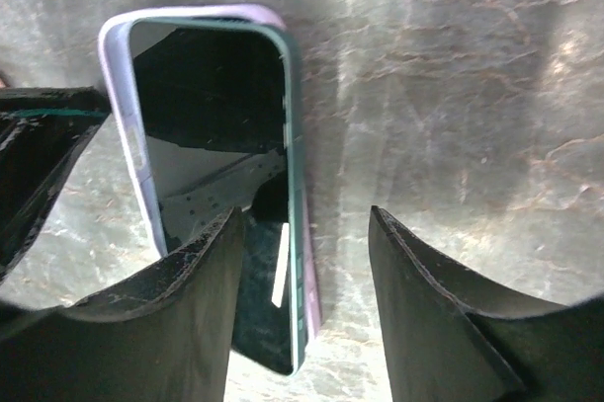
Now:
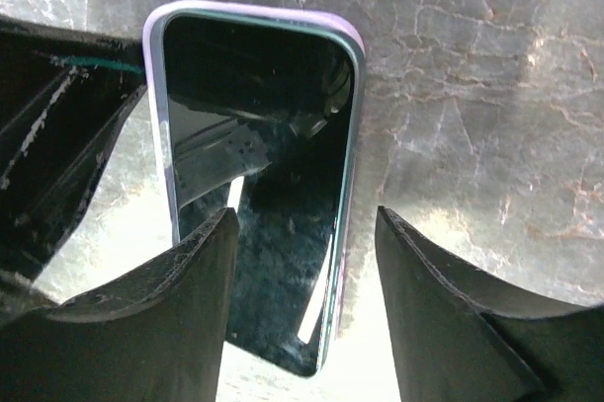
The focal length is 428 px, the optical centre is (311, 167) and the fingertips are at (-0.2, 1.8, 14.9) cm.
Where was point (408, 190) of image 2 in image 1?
[367, 172]
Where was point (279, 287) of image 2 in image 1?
[251, 282]
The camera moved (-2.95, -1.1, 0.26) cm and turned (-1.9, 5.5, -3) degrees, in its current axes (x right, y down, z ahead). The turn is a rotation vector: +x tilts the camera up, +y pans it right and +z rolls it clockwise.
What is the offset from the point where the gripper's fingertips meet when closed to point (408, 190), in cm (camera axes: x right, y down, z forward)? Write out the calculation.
Same point in image 1: (367, 172)
Lens distortion: small
With the camera's turn undone = (367, 172) rotated by (1.9, -5.5, 3) degrees = (326, 160)
Shift in x = 326 − 408 = -82 px
Pixels from centre = 326 − 311 = 15 px
Depth = (focal length × move right − pixels from centre × move ahead) / shift = (428 × (-2.95) − 15 × 0.26) / (-82) = (-1262.6 − 3.9) / (-82) = -1266.5 / (-82) = 15.4 cm
Right of the camera = (x − centre x) × depth / focal length = (408 − 311) × 15.4 / 428 = 3.5 cm
Down from the camera = (y − centre y) × depth / focal length = (190 − 167) × 15.4 / 428 = 0.8 cm
From the fingertips = (right, down, depth) − fingertips = (3.5, 0.8, 15.4) − (-0.2, 1.8, 14.9) = (3.7, -1.0, 0.5) cm
Between the fingers? maybe
